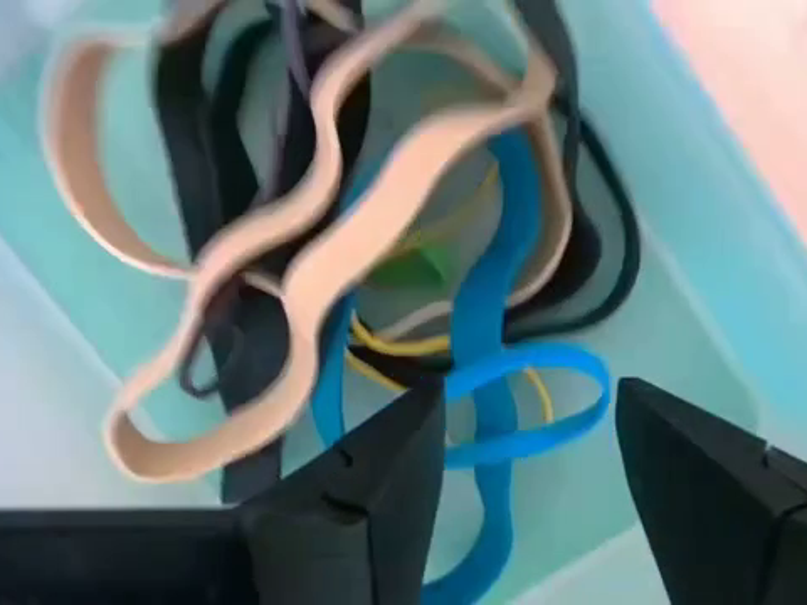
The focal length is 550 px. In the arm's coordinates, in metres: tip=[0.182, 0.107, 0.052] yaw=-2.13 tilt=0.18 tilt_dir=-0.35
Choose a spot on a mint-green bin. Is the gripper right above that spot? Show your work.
Mint-green bin: pixel (54, 318)
Spot straight below the gripper: (522, 352)
Error right in the image ≈ -0.150 m
Error up in the image ≈ 0.003 m
Image right, in the arm's axes = (cos(yaw), sin(yaw)) = (cos(-2.13), sin(-2.13)) = (-0.531, -0.848)
Image up, in the arm's axes = (-sin(yaw), cos(yaw)) = (0.848, -0.531)
Move = error right * image right + error up * image up = -0.150 * (-0.531, -0.848) + 0.003 * (0.848, -0.531) = (0.082, 0.126) m
Goal = tip + move = (0.182, 0.107) + (0.082, 0.126) = (0.264, 0.233) m
Distance to move = sqrt(0.082^2 + 0.126^2) = 0.150 m
Lined up (within 0.02 m)? 0.150 >= 0.02, so no
